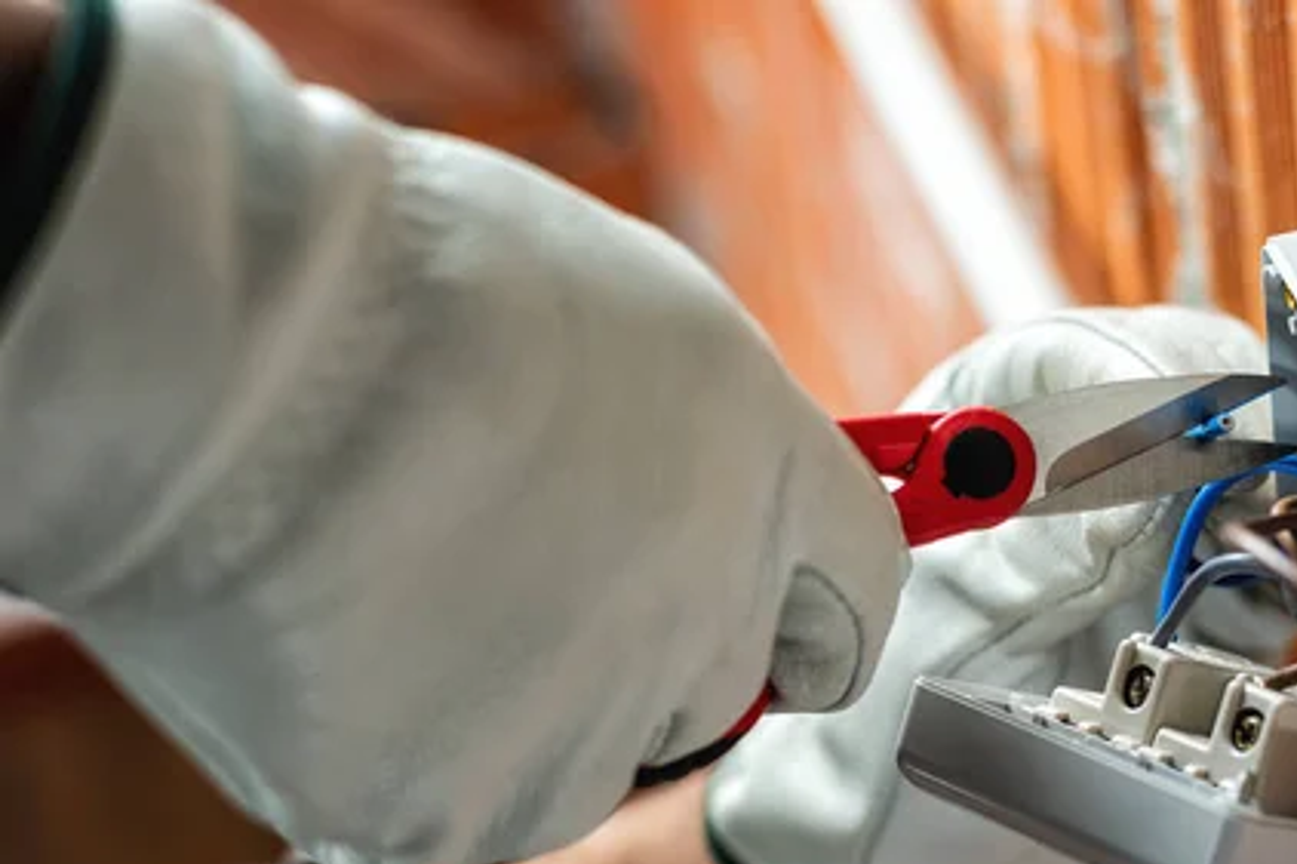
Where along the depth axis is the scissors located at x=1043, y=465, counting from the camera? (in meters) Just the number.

0.606

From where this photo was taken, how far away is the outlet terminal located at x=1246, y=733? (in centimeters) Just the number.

54.1

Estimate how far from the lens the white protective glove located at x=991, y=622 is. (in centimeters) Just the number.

66.9

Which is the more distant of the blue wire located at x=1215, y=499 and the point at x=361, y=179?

blue wire located at x=1215, y=499

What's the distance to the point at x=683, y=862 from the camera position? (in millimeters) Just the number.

860

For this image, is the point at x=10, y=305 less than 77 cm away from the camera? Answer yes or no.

yes

